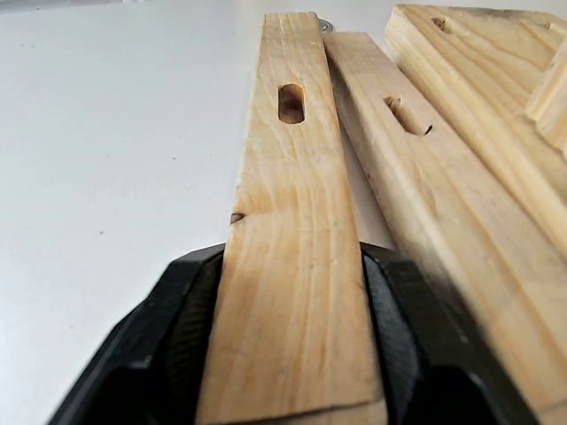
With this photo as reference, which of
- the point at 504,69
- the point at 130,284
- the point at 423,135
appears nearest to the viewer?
the point at 130,284

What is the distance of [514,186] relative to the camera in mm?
96

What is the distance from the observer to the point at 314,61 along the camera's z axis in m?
0.144

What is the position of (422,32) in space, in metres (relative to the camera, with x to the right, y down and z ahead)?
(0.085, -0.129, 0.173)

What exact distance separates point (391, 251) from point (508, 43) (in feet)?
0.596

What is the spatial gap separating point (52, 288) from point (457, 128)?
0.178 meters

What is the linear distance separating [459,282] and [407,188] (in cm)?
3.7

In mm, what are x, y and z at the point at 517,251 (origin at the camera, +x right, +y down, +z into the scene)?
(63, 5, 75)

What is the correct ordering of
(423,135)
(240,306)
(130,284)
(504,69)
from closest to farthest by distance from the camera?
(240,306) → (130,284) → (423,135) → (504,69)

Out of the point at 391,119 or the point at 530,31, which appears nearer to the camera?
the point at 391,119

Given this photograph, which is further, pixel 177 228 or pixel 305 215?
pixel 177 228

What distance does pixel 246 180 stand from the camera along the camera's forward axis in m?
0.091

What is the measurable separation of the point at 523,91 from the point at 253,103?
0.425ft

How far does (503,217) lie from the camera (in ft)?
0.271

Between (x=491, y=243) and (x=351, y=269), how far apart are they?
42 millimetres

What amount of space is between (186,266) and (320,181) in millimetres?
49

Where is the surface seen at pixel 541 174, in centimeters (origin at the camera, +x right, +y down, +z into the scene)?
(8.6, -2.0, 9.1)

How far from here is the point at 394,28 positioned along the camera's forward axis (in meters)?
0.199

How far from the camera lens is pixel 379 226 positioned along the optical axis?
0.111 m

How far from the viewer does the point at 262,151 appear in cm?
9.9

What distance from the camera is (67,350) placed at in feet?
0.252

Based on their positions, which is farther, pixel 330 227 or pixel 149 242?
pixel 149 242

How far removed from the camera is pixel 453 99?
0.136 metres
